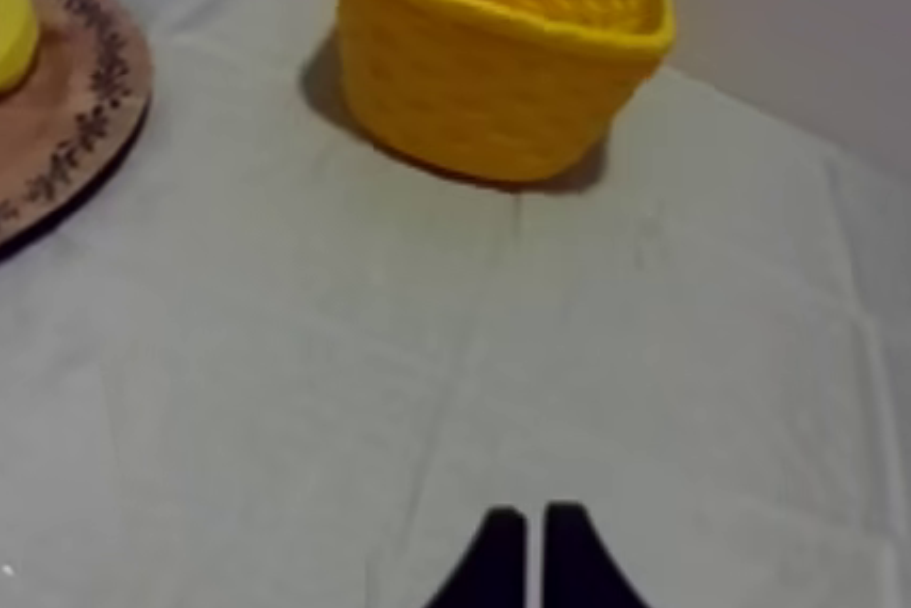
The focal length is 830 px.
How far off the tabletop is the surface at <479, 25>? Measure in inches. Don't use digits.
Four inches

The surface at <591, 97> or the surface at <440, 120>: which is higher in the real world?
The surface at <591, 97>

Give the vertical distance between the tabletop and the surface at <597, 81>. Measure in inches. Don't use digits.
Three inches

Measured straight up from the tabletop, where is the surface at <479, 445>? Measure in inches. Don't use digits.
Zero inches

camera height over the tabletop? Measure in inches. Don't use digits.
Ten inches

